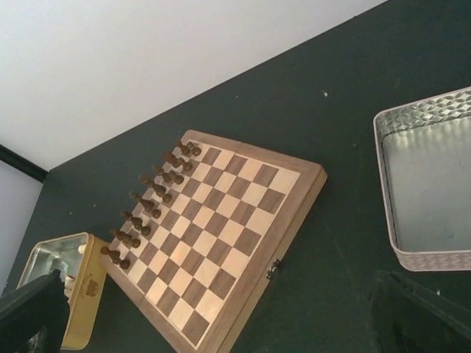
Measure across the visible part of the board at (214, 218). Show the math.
Physical span: about 28.6 cm
Edges: (154, 325), (255, 147)
Span in the image = sqrt((255 - 154)^2 + (325 - 147)^2) = 205 px
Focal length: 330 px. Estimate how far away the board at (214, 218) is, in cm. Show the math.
Depth = focal length * physical span / span in the image = 330 * 28.6 / 205 = 46.0 cm
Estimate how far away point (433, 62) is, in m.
0.426
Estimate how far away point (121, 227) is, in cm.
58.4
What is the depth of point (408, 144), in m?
0.387
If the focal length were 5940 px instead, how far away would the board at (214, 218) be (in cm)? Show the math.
Depth = focal length * physical span / span in the image = 5940 * 28.6 / 205 = 828.7 cm
